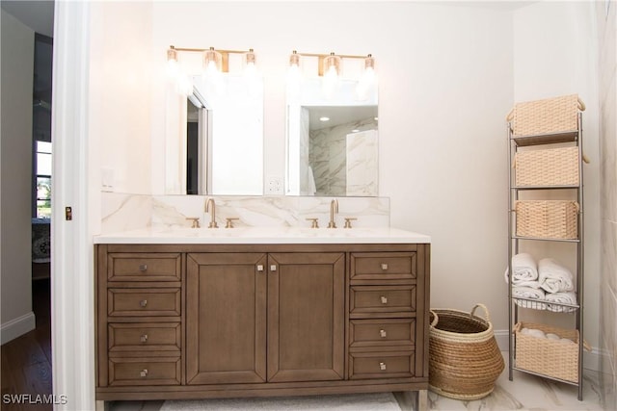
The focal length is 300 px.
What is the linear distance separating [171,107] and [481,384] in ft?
7.87

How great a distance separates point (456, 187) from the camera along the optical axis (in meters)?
2.03

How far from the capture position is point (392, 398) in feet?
5.09

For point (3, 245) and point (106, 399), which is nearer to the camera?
point (106, 399)

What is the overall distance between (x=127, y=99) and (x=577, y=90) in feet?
8.91

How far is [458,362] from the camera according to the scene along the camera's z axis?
1.50 metres

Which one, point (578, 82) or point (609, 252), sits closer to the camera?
point (609, 252)

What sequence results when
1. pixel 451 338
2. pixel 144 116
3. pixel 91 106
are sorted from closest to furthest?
pixel 91 106
pixel 451 338
pixel 144 116

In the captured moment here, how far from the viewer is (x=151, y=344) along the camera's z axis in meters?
1.34

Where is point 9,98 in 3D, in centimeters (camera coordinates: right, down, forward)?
(-216, -77, 213)

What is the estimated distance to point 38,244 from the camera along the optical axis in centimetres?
395

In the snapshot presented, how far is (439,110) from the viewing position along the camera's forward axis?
6.64 feet

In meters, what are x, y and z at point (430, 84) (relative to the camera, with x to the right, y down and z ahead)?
(0.84, -0.83, 2.02)

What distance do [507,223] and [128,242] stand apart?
7.56 feet

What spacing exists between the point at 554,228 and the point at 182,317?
195 centimetres

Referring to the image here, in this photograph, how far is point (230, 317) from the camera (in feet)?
4.46

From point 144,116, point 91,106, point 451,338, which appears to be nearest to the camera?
point 91,106

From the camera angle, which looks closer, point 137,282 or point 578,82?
point 137,282

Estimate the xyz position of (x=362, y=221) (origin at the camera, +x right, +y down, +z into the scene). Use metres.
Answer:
(0.36, 0.11, 1.98)

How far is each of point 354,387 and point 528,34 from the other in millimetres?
2490

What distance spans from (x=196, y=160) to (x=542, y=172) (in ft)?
6.69

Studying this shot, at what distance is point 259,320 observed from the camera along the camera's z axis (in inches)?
53.6

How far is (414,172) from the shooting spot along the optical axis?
2.02 meters
